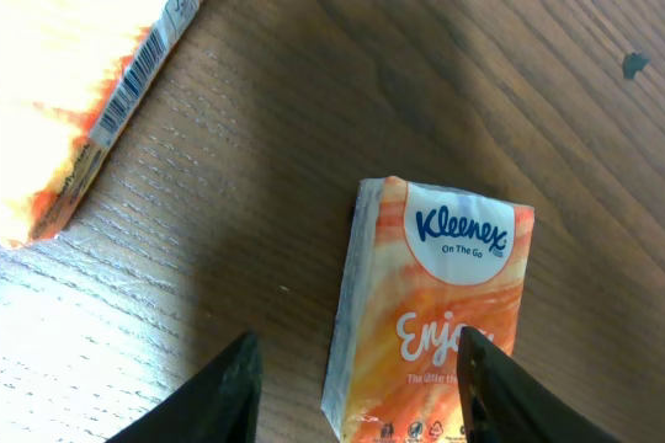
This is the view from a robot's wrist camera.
How deep is the package at 439,238 relative to the fingertips, in the gripper's pointing direction? approximately 2.3 centimeters
Please give the horizontal and the vertical move that line up the jaws with the package at 439,238. right 2.3 centimeters / up 2.2 centimeters
